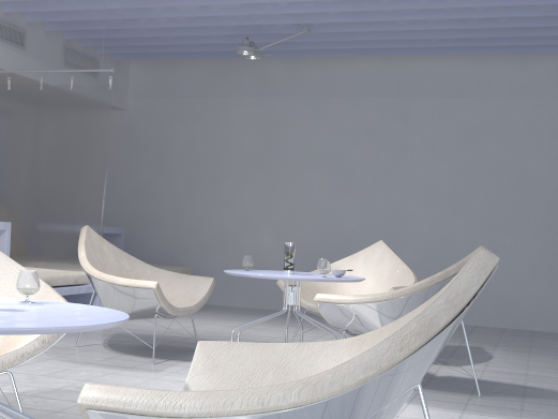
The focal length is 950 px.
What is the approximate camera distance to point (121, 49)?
926cm

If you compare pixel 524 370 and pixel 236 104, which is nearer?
pixel 524 370

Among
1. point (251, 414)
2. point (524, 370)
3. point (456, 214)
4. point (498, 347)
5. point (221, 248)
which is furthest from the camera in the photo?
point (221, 248)

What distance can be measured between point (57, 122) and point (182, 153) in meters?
2.59

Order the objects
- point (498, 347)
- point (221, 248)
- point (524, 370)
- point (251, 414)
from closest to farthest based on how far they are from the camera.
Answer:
point (251, 414), point (524, 370), point (498, 347), point (221, 248)

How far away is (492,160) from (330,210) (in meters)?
1.59

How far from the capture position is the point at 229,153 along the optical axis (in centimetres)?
978

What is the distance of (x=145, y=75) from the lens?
10052 millimetres

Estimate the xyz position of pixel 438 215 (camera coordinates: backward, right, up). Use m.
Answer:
(-9.21, 1.50, -0.07)

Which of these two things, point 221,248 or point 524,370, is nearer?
point 524,370

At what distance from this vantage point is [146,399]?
1672mm

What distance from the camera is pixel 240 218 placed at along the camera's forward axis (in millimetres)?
9719

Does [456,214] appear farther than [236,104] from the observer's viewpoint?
No

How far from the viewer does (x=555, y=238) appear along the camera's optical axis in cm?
893

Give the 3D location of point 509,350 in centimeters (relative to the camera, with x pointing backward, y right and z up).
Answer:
(-706, 167, -103)

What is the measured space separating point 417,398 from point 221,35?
4.81 m

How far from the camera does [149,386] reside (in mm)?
4507

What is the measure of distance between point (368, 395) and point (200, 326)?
5.85 meters

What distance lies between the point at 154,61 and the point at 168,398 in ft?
28.4

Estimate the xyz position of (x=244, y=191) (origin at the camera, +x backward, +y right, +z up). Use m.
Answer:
(-9.72, -0.35, 0.18)

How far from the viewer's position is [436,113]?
30.3 ft

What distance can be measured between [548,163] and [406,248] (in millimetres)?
1491

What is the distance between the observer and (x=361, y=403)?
173cm
